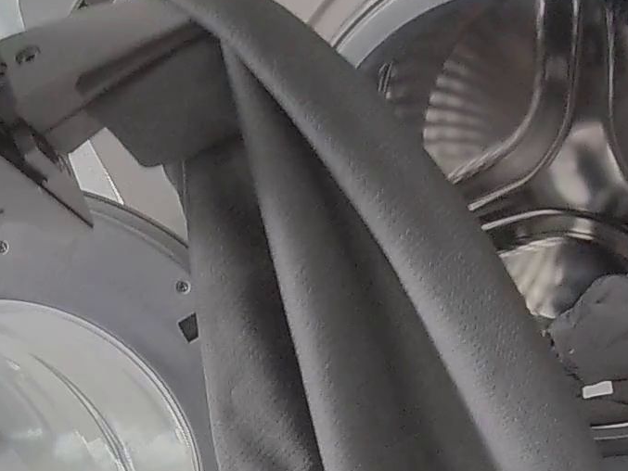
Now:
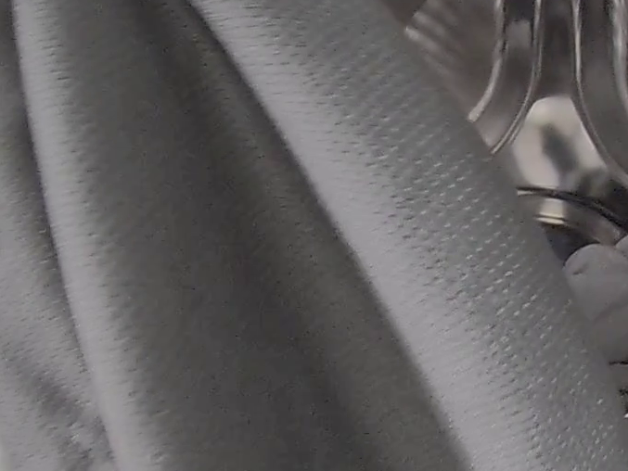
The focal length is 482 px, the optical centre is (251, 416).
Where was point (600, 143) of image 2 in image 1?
[626, 169]
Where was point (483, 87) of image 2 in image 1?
[524, 113]
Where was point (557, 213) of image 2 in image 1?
[587, 230]
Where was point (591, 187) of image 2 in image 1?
[617, 207]
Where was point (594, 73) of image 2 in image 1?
[623, 105]
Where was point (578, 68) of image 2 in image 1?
[610, 99]
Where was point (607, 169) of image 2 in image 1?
out of view
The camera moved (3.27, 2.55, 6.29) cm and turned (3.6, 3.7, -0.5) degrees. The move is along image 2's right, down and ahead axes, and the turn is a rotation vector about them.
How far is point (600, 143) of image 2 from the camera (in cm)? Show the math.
Match in image 1: (626, 169)
Lens distortion: too large to triangulate
Depth: about 30.9 cm
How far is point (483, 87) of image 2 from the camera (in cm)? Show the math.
Match in image 1: (524, 113)
Lens distortion: too large to triangulate
Depth: about 34.8 cm
